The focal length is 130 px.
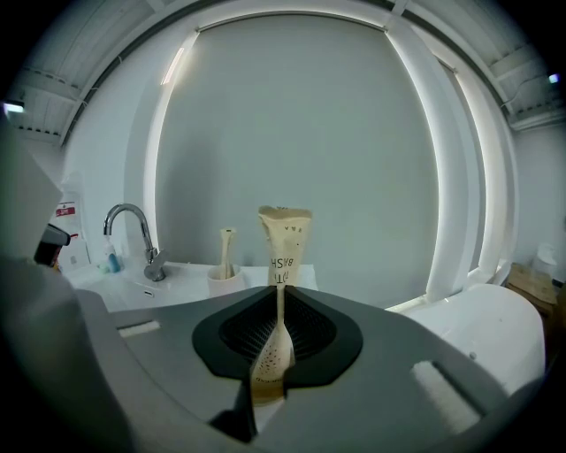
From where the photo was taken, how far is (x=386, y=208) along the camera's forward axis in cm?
51.6

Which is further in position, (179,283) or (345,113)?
(345,113)

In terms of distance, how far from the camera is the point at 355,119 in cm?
47.7

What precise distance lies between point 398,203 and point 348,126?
423 mm

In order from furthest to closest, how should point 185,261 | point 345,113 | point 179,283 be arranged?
1. point 185,261
2. point 345,113
3. point 179,283

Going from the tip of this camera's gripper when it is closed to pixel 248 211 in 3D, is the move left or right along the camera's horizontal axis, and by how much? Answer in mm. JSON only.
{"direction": "left", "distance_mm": 128}

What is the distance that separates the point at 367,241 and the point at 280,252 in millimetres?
572

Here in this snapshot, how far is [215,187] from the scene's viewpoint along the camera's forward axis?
1.681 ft

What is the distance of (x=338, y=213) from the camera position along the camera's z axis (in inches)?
20.49

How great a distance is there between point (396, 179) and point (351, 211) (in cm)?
29.4

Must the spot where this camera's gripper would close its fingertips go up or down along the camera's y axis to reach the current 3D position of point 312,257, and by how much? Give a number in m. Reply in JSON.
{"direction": "down", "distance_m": 0.102}

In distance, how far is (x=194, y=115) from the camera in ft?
1.57

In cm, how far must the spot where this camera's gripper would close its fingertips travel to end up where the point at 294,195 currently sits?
43.8

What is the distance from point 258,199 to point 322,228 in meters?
0.28

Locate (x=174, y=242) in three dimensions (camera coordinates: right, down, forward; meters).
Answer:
(-0.523, 0.107, 0.539)

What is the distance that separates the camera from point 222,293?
0.899 feet

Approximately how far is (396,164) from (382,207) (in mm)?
232

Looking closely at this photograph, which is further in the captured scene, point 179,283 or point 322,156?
point 322,156

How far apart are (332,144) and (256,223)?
1.481 feet

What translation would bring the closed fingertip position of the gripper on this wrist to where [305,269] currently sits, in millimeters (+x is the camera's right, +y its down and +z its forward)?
(78, 100, 296)

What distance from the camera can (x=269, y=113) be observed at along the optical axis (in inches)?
18.89

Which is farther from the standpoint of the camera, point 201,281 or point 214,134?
point 214,134

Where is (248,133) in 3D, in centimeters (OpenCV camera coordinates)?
(-14.1, -36.4, 48.9)

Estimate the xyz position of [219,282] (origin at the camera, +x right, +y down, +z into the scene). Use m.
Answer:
(-0.147, 0.145, 0.279)

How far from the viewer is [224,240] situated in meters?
0.32

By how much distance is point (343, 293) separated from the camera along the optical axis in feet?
1.82

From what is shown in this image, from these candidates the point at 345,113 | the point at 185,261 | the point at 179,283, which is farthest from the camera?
the point at 185,261
